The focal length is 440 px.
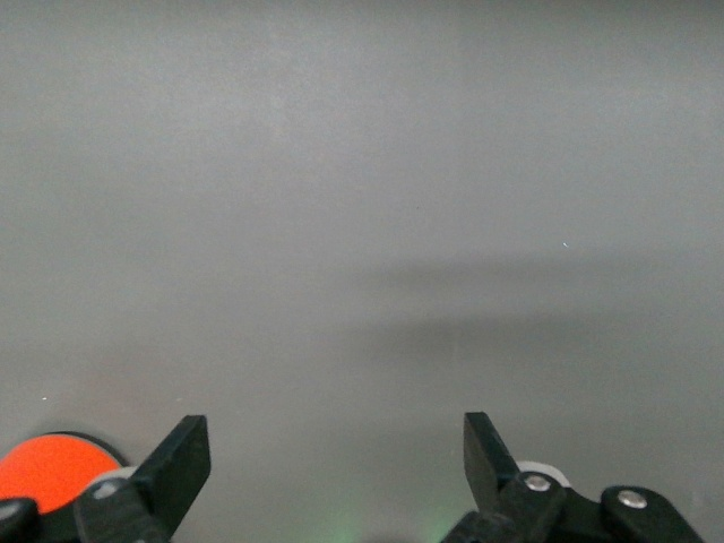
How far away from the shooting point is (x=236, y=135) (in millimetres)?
508

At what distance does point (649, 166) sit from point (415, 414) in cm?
42.9

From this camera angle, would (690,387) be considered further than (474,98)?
Yes

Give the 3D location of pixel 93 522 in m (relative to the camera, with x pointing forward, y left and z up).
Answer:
(0.094, 0.059, -0.053)

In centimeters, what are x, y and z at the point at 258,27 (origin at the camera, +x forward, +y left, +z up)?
(47.9, 11.8, 27.4)

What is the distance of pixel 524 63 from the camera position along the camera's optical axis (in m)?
0.49

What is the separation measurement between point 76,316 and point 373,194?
1.358ft

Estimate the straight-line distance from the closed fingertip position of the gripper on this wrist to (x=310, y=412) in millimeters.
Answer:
458

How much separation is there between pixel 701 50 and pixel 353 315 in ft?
1.65

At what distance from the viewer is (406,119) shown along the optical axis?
1.658 feet

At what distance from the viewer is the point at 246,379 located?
587mm

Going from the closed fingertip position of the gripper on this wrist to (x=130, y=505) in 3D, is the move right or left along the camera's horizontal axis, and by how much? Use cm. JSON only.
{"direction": "left", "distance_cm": 4.4}

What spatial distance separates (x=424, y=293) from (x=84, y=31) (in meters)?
0.49

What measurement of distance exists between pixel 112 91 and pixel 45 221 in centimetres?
18.0

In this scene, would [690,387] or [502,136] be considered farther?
[690,387]

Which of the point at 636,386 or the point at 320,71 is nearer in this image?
the point at 320,71

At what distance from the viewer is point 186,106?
1.639 feet

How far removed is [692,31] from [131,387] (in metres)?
0.81

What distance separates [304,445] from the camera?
2.012 ft

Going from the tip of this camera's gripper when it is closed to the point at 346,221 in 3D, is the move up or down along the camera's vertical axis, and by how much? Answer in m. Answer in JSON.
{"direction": "up", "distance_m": 0.129}

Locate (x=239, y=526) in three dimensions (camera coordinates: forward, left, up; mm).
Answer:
(648, 188, -373)

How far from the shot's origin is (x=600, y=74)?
1.623 ft

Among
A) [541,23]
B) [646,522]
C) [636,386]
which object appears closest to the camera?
[646,522]

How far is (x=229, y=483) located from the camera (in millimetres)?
629

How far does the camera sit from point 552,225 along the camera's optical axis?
0.54 metres

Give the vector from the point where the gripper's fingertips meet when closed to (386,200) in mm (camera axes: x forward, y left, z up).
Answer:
(365, -35, 153)

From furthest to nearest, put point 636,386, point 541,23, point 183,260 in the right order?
1. point 636,386
2. point 183,260
3. point 541,23
